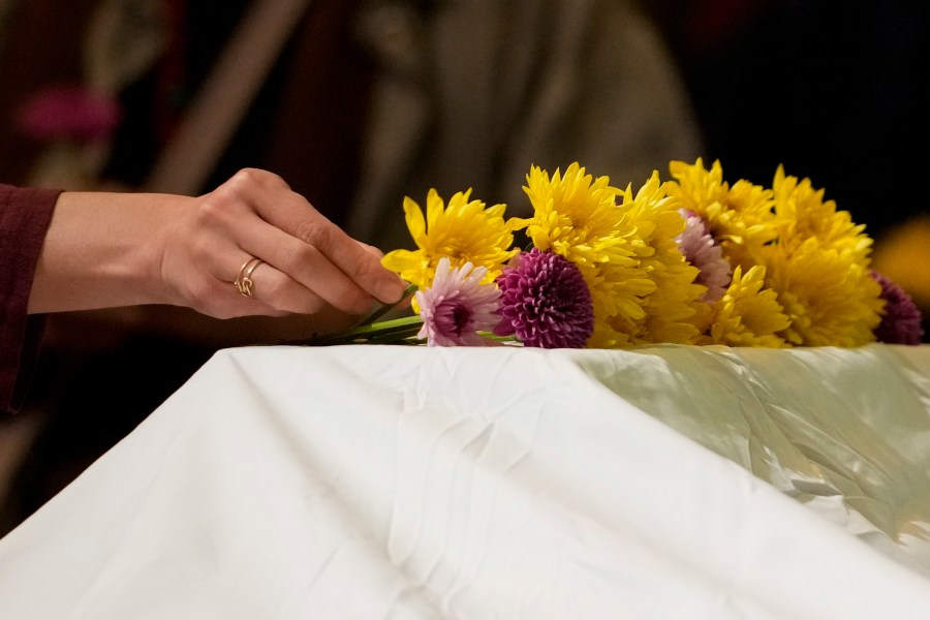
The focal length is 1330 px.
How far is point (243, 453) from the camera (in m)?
0.64
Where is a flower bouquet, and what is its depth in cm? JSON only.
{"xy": [642, 267], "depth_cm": 76.3}
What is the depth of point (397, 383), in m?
0.66
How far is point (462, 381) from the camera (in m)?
0.65
